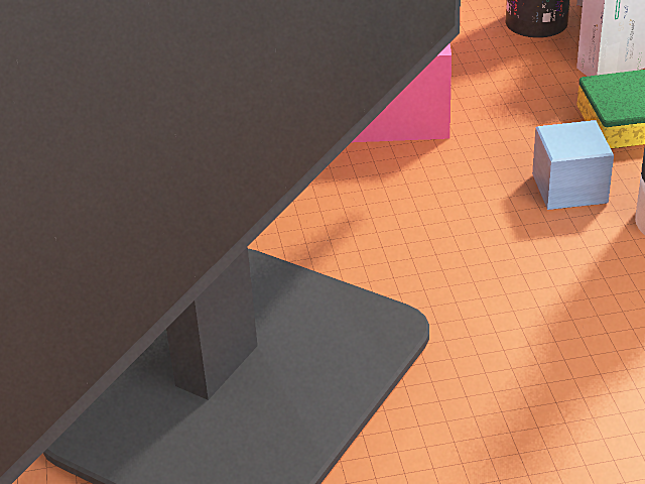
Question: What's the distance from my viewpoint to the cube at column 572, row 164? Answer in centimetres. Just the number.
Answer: 92.6

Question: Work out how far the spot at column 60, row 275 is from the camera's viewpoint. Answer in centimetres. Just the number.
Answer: 61.5

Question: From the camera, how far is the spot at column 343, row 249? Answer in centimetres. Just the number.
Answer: 92.6

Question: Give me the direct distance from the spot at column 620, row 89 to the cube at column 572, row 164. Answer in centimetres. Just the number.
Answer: 12.6

